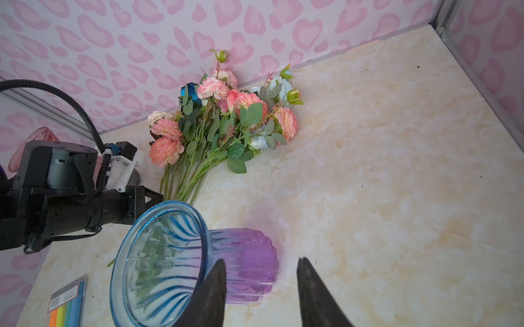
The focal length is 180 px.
Would the camera flash's light be stronger by the time it reached the vase at (170, 251) than at the pink rose at (166, 150)? Yes
Moving the pink rose at (166, 150) and the vase at (170, 251) only sideways so that one eclipses the other as seen from the camera, which gets eclipsed, the pink rose at (166, 150) or the vase at (170, 251)? The pink rose
